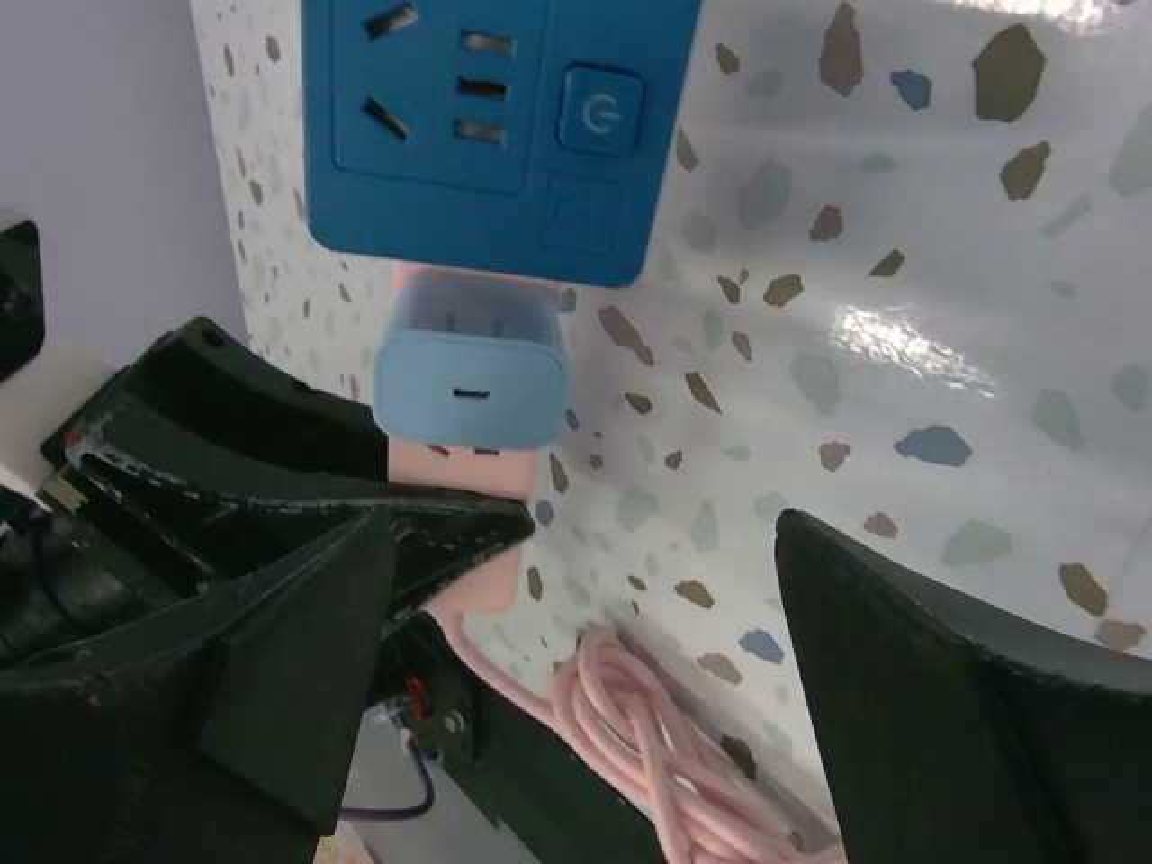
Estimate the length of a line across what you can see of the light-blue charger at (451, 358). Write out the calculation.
True span ≈ 3.9 cm
Edges: (380, 351), (568, 370)
Apparent span = √((568 - 380)² + (370 - 351)²) = 189 px
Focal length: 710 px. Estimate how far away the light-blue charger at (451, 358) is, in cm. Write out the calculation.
Depth = focal length × true span / apparent span = 710 × 3.9 / 189 = 14.7 cm
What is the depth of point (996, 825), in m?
0.071
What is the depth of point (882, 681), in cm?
9.6
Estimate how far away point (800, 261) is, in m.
0.201
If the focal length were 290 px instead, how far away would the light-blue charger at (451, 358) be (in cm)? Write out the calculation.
Depth = focal length × true span / apparent span = 290 × 3.9 / 189 = 6.0 cm
